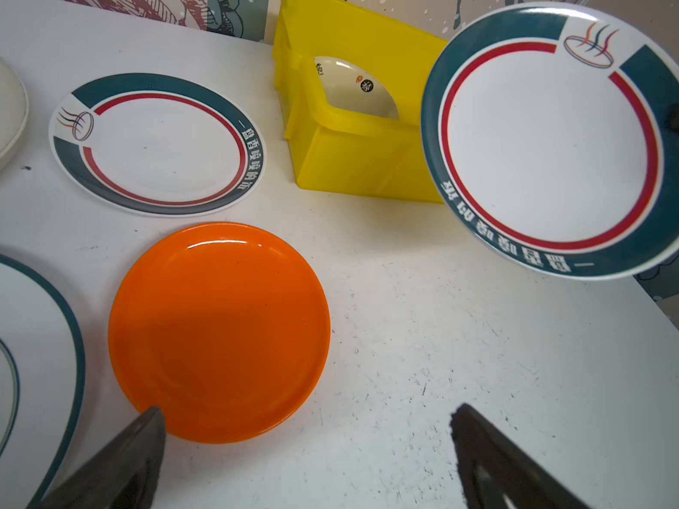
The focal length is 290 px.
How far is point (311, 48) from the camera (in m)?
0.409
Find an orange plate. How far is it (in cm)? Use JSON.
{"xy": [218, 331], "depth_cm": 21.4}
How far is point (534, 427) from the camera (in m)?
0.270
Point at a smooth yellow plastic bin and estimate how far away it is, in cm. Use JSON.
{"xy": [356, 153], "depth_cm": 28.9}
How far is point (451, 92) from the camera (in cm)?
20.0
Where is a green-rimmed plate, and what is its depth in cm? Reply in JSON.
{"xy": [152, 141], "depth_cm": 28.0}
